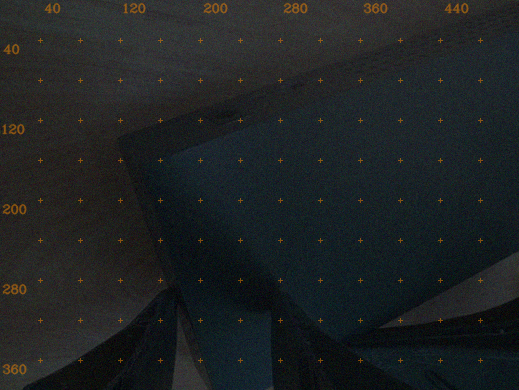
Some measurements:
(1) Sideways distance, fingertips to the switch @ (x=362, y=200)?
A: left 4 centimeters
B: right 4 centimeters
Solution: B
